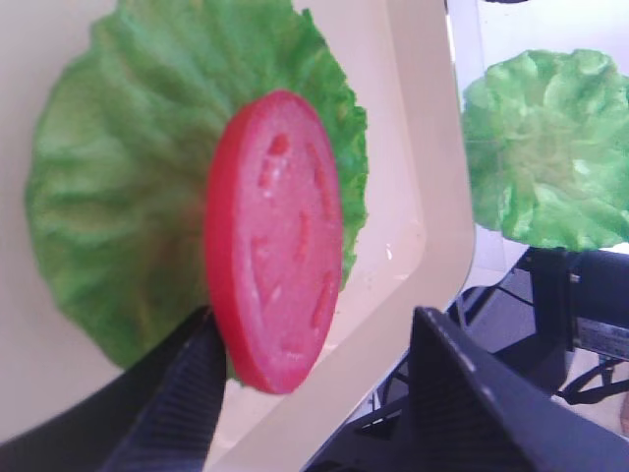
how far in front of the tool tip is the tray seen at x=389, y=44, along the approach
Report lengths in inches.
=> 5.2
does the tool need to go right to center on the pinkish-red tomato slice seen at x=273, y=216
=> No
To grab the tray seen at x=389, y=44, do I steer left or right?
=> right
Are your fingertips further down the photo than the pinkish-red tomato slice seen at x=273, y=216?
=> Yes
